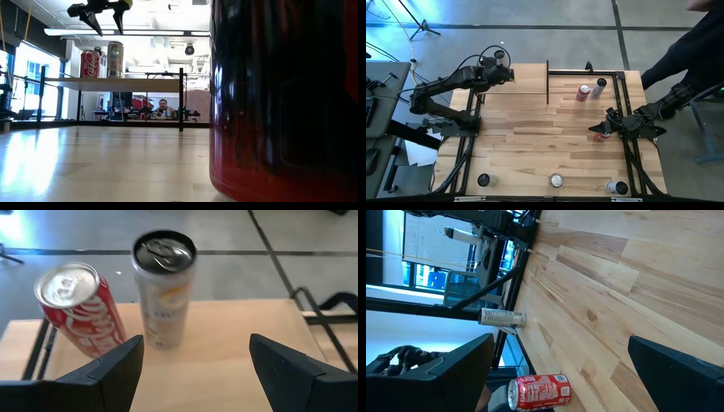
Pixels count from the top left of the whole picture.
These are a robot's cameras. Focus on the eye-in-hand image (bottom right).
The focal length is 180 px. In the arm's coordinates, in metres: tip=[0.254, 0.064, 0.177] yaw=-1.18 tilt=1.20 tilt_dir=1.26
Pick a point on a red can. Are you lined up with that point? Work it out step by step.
Red can: pixel (540, 392)
Where the gripper would land, going straight down: (715, 351)
Offset right in the picture ≈ -0.251 m
Offset up in the picture ≈ -0.065 m
Picture right, in the arm's axes = (cos(yaw), sin(yaw)) = (cos(-1.18), sin(-1.18)) = (0.381, -0.925)
Picture up, in the arm's axes = (-sin(yaw), cos(yaw)) = (0.925, 0.381)
Move = offset right * picture right + offset up * picture up = -0.251 * (0.381, -0.925) + (-0.065) * (0.925, 0.381) = (-0.156, 0.207) m
New position = tip + move = (0.254, 0.064) + (-0.156, 0.207) = (0.098, 0.271) m
Distance to move = sqrt((-0.156)^2 + 0.207^2) = 0.259 m
Lined up (within 0.02 m)? 0.259 >= 0.02, so no
